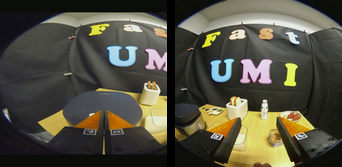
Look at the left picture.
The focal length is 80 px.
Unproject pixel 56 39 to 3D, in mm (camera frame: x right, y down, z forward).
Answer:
(-390, -607, 738)

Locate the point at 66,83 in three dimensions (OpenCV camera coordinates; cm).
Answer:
(-23.5, 0.5, 102.1)

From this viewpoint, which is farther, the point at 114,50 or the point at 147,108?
the point at 114,50

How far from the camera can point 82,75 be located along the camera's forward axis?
3.174 ft

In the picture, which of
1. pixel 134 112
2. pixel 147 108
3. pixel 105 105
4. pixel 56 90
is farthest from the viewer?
pixel 56 90

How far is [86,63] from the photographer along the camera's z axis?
0.867 meters

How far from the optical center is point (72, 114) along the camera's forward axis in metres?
0.171

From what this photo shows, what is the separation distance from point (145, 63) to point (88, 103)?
0.746m

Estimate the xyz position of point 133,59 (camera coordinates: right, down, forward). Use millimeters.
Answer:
(488, -285, 587)

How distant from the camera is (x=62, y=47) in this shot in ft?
2.757

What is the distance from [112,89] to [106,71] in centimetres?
25.8

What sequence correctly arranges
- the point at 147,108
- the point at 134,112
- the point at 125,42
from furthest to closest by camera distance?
the point at 125,42 > the point at 147,108 > the point at 134,112

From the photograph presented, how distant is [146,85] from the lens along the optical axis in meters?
0.414

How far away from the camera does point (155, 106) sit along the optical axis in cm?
31.7

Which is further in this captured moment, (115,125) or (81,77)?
(81,77)

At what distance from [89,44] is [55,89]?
748 mm

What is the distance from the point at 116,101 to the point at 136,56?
2.206 feet

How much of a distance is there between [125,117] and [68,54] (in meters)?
1.020

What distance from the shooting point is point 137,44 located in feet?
1.648

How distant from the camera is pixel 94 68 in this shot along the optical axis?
2.749 feet

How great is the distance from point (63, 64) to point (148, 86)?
96.4cm

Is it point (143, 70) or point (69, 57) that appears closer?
point (143, 70)

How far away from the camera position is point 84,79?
97.9 cm
